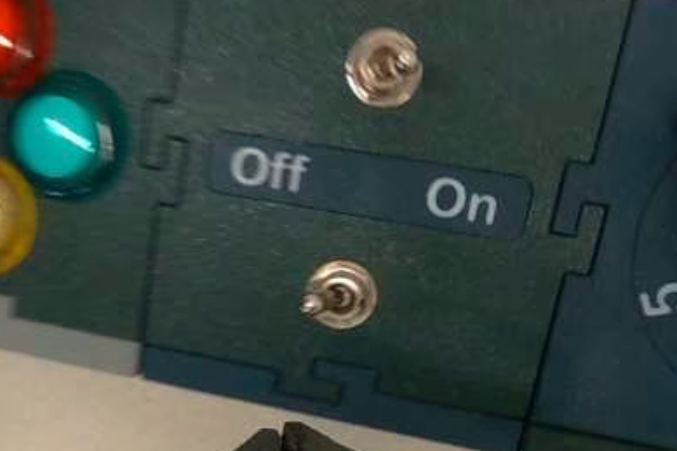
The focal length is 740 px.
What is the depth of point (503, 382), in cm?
17.7
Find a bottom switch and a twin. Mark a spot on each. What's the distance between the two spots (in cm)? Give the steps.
Bottom switch: at (340, 293), depth ≈ 18.1 cm
Twin: at (382, 70), depth ≈ 17.0 cm
Gap in the image plane ≈ 5.1 cm
Depth gap = 18.1 - 17.0 = 1.1 cm
Total distance = sqrt(gap in the image plane^2 + depth gap^2) = sqrt(5.1^2 + 1.1^2) = 5.2 cm
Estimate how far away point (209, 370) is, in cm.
19.4
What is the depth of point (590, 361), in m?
0.172
